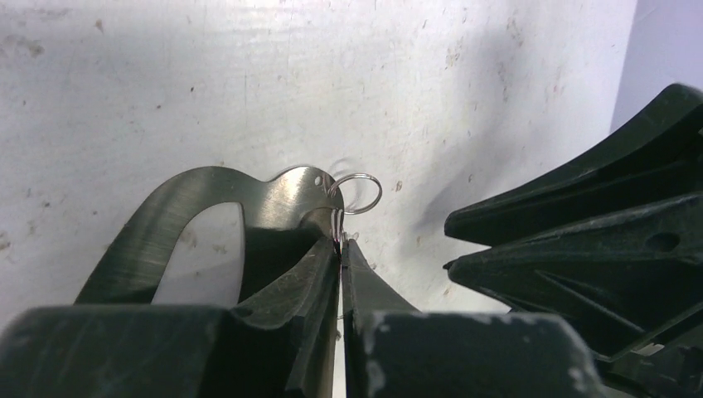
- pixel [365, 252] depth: 177 mm
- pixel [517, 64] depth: 248 mm
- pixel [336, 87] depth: 140 mm
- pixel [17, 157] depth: 80 mm
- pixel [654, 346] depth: 157 mm
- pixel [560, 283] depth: 155 mm
